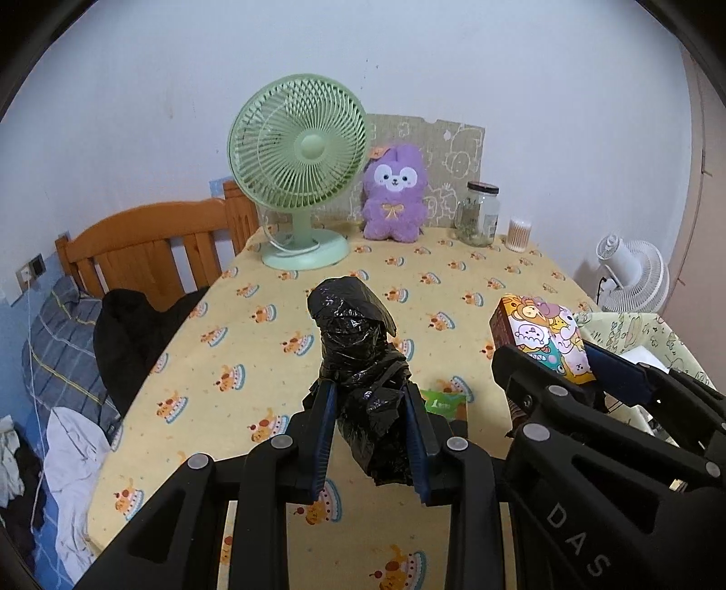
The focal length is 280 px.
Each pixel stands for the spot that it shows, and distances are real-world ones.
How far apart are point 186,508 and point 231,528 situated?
0.517ft

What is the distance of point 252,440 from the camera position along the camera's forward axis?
0.21 m

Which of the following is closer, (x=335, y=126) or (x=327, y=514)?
(x=327, y=514)

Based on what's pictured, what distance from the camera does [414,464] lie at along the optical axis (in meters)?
0.08

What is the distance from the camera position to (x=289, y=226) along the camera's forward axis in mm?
588

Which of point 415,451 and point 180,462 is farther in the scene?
point 180,462

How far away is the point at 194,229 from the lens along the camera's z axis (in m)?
0.62

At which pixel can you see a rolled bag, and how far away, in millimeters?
(360, 363), 122 millimeters

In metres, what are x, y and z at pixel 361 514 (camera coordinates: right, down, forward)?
(-0.003, 0.144, 0.168)

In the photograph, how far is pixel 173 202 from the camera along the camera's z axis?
0.57 meters

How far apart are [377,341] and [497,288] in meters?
0.38

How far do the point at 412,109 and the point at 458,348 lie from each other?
0.54m

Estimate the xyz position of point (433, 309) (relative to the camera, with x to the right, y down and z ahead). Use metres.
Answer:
(0.092, -0.011, 0.380)

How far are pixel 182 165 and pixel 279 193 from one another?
1.497ft

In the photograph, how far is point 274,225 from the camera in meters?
0.65

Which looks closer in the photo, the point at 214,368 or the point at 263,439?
the point at 263,439

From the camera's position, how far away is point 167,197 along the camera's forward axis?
1.883ft

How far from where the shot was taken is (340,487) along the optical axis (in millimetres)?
186

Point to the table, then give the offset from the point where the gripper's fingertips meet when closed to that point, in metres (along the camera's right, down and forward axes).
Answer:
[254,344], offset (-0.133, -0.002, 0.184)
